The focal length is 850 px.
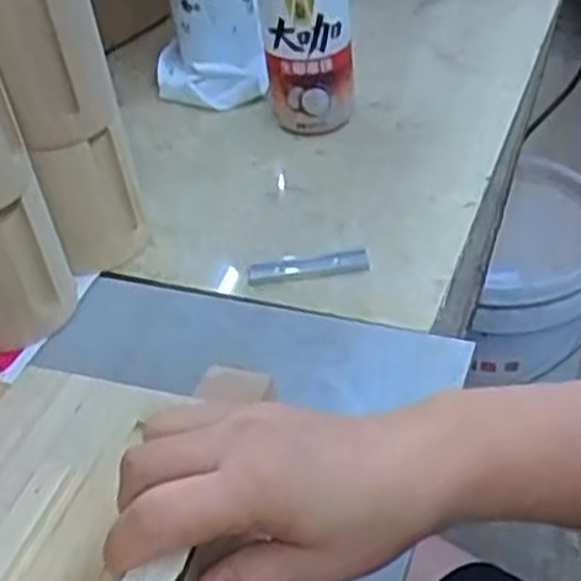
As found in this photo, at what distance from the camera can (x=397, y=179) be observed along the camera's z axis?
0.637 metres

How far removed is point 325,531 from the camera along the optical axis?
0.915 ft

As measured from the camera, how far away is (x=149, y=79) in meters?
0.773

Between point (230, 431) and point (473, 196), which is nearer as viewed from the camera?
point (230, 431)

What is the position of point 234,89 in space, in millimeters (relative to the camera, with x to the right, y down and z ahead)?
(-46, -170, 725)

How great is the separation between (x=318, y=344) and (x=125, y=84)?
1.251 feet

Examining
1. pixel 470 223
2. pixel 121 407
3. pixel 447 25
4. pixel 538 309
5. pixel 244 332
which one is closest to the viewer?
pixel 121 407

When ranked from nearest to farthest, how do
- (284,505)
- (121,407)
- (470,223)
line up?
(284,505) < (121,407) < (470,223)

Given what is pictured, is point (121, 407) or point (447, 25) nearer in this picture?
point (121, 407)

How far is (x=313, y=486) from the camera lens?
0.279 m

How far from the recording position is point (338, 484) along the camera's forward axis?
279mm

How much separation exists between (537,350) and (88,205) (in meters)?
0.676

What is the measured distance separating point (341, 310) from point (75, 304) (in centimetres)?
17.6

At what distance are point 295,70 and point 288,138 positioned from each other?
5.7 cm

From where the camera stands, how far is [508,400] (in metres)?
0.310

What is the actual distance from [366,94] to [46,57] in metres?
0.300

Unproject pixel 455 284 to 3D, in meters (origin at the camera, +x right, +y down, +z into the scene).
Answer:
(0.111, -0.004, 0.563)

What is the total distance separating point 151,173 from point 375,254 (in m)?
0.212

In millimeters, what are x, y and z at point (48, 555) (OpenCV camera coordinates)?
(-108, 118, 385)

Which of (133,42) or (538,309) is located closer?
(133,42)

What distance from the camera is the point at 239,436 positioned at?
0.294 meters

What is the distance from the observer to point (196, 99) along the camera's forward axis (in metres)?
0.725

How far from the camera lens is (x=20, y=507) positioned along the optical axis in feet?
1.325
